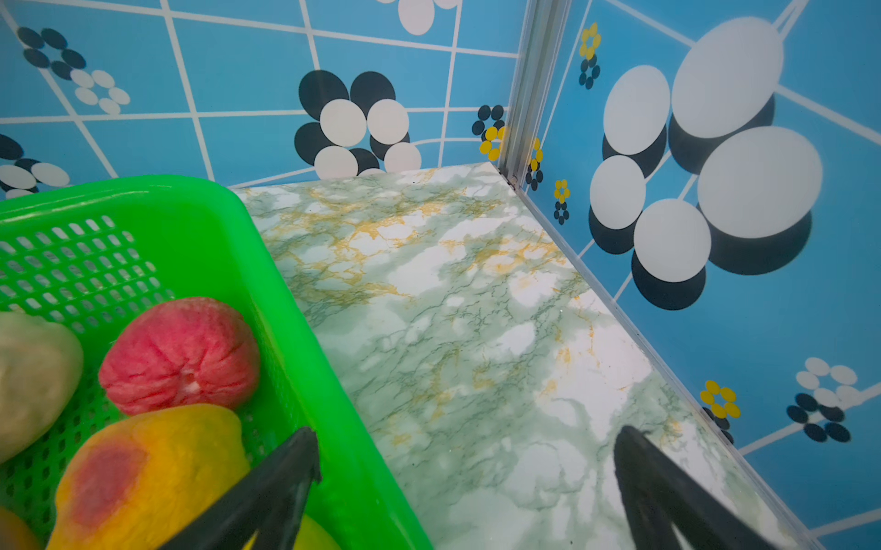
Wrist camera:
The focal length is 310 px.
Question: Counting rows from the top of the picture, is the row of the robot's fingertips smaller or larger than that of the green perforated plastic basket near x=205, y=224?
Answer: larger

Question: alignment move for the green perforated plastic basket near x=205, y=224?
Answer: 18.0 cm left, 1.7 cm up

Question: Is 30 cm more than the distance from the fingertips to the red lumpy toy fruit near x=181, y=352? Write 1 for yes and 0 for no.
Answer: 1

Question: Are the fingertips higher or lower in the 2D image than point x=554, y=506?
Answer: higher

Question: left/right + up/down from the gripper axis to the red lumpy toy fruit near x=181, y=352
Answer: 15.4 cm left, 2.7 cm down

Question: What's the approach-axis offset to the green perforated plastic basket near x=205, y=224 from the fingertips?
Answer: 14.5 cm

